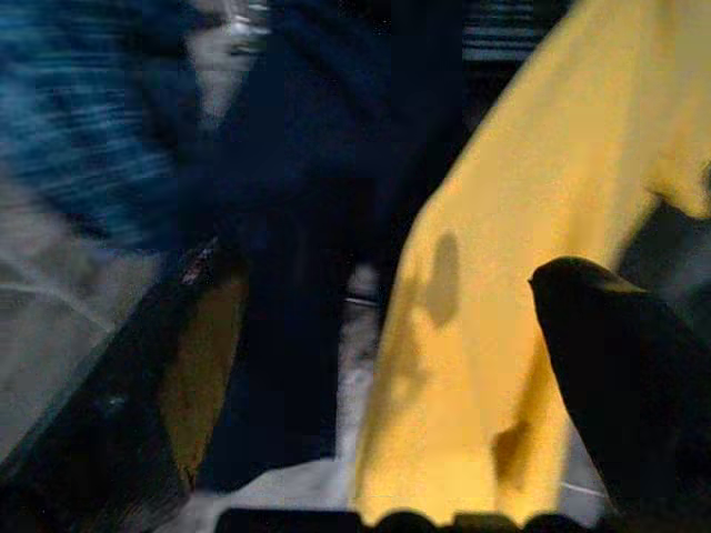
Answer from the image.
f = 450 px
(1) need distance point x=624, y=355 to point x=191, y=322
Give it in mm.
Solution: 67 mm.
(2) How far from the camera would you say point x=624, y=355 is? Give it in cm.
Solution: 7 cm.
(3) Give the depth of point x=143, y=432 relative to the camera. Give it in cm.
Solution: 6 cm.
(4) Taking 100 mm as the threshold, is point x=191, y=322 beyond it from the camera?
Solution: No.
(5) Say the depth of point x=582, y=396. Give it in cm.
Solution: 8 cm.
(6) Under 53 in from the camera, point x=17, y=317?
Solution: Yes.
